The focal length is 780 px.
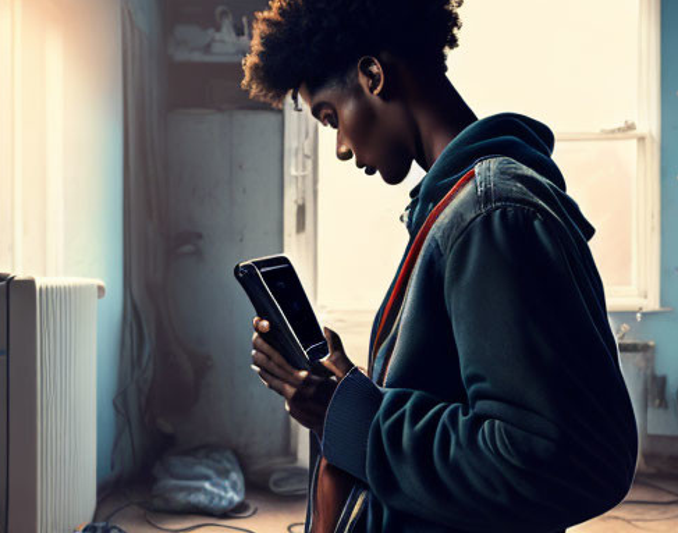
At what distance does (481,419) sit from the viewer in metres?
0.62

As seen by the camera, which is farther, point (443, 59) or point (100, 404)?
point (100, 404)

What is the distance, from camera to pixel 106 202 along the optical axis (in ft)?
11.7

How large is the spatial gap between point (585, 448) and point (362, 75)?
19.3 inches

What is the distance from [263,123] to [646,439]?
8.07 feet

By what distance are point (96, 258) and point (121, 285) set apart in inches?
11.2

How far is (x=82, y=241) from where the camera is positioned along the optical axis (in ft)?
11.0

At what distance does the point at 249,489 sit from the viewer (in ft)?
12.3

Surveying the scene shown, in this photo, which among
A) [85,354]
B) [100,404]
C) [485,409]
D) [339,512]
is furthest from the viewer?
[100,404]

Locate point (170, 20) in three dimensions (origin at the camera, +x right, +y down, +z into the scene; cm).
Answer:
(-82, -121, 412)

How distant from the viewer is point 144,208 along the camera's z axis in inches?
154

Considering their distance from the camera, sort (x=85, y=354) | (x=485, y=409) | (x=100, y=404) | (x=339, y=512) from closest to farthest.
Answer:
(x=485, y=409) < (x=339, y=512) < (x=85, y=354) < (x=100, y=404)

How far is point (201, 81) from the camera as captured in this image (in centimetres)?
410

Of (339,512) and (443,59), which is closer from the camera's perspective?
(339,512)

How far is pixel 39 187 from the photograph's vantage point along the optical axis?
3.13m

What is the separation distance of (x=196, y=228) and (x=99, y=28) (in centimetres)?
101

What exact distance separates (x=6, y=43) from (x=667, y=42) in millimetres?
2918

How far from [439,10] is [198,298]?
3.21 m

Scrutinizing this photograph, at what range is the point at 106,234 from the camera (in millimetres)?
3572

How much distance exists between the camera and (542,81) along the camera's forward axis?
3931mm

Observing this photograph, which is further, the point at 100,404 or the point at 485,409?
the point at 100,404

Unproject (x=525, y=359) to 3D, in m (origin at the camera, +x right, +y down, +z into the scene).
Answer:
(0.14, 0.07, 0.59)

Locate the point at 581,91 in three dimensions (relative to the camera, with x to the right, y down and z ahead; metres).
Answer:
(1.22, -0.88, 3.93)
